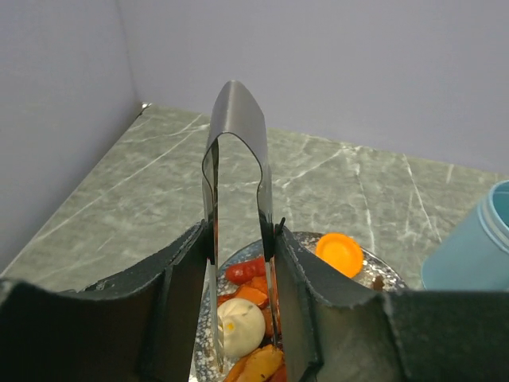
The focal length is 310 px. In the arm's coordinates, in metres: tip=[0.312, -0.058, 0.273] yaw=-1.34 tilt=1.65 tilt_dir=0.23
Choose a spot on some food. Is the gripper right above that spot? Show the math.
Food: at (241, 316)
Going straight down, the gripper lands at: (226, 369)
Error right in the picture ≈ 0.012 m
Error up in the picture ≈ 0.040 m
Picture right, in the arm's axes = (cos(yaw), sin(yaw)) = (cos(-1.34), sin(-1.34)) = (0.229, -0.973)
Picture up, in the arm's axes = (-sin(yaw), cos(yaw)) = (0.973, 0.229)
Move = error right * picture right + error up * picture up = 0.012 * (0.229, -0.973) + 0.040 * (0.973, 0.229) = (0.042, -0.003) m
Goal = tip + move = (0.312, -0.058) + (0.042, -0.003) = (0.354, -0.061) m
Distance to move = sqrt(0.042^2 + (-0.003)^2) = 0.042 m
Lined up (within 0.02 m)? 0.042 >= 0.02, so no
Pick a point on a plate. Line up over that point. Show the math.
Plate: at (248, 252)
Going straight down, the gripper lands at: (226, 369)
Error right in the picture ≈ 0.020 m
Error up in the picture ≈ 0.141 m
Picture right, in the arm's axes = (cos(yaw), sin(yaw)) = (cos(-1.34), sin(-1.34)) = (0.229, -0.973)
Picture up, in the arm's axes = (-sin(yaw), cos(yaw)) = (0.973, 0.229)
Move = error right * picture right + error up * picture up = 0.020 * (0.229, -0.973) + 0.141 * (0.973, 0.229) = (0.142, 0.013) m
Goal = tip + move = (0.312, -0.058) + (0.142, 0.013) = (0.454, -0.045) m
Distance to move = sqrt(0.142^2 + 0.013^2) = 0.143 m
Already lined up (within 0.02 m)? 0.143 >= 0.02, so no
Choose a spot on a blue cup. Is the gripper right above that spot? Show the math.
Blue cup: at (471, 260)
Going straight down, the gripper lands at: (226, 369)
Error right in the picture ≈ 0.263 m
Error up in the picture ≈ 0.095 m
Picture right, in the arm's axes = (cos(yaw), sin(yaw)) = (cos(-1.34), sin(-1.34)) = (0.229, -0.973)
Picture up, in the arm's axes = (-sin(yaw), cos(yaw)) = (0.973, 0.229)
Move = error right * picture right + error up * picture up = 0.263 * (0.229, -0.973) + 0.095 * (0.973, 0.229) = (0.153, -0.234) m
Goal = tip + move = (0.312, -0.058) + (0.153, -0.234) = (0.465, -0.292) m
Distance to move = sqrt(0.153^2 + (-0.234)^2) = 0.280 m
Lined up (within 0.02 m)? 0.280 >= 0.02, so no
